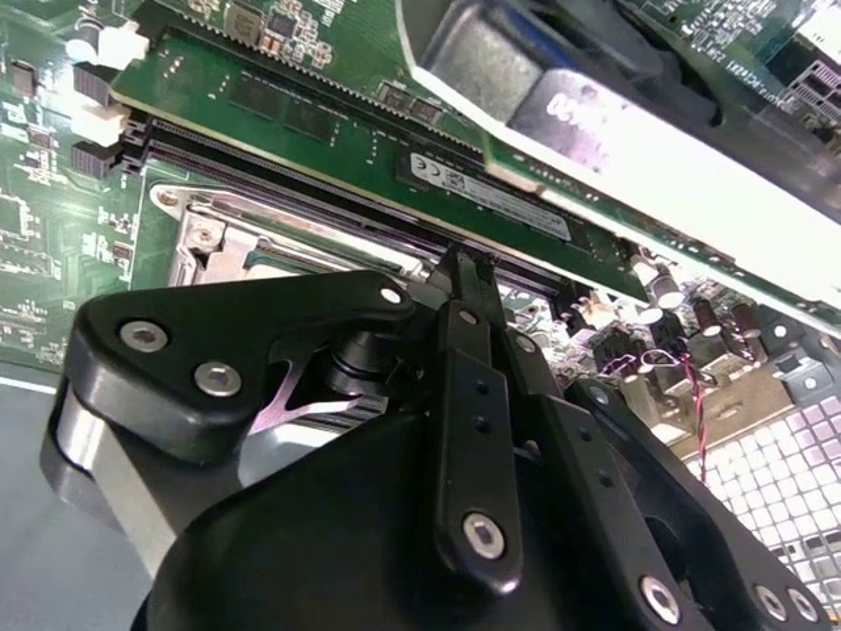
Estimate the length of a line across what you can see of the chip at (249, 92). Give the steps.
True size: about 1.0 cm
Edge pixels: (232, 85), (280, 106)
Apparent size = sqrt((280 - 232)^2 + (106 - 85)^2) = 52 px
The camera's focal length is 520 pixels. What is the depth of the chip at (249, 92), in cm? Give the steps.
Depth = focal length * true size / apparent size = 520 * 1.0 / 52 = 10.0 cm
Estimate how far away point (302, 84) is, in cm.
12.0
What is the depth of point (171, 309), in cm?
7.9
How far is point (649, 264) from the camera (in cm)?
14.9
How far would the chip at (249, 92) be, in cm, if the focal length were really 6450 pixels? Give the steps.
Depth = focal length * true size / apparent size = 6450 * 1.0 / 52 = 124.0 cm
